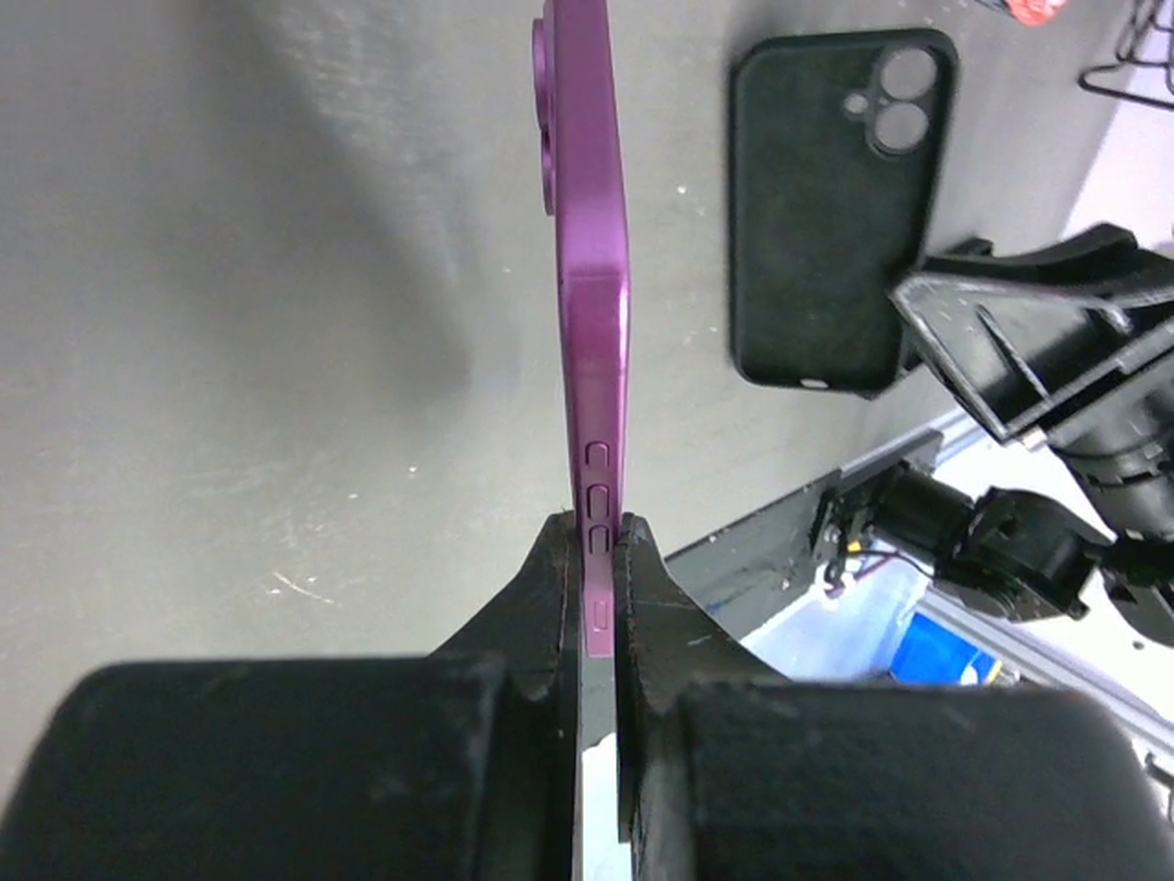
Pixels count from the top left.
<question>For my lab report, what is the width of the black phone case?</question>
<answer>8 cm</answer>
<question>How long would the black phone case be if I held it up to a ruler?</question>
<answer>15 cm</answer>
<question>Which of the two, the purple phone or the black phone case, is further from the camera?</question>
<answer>the black phone case</answer>
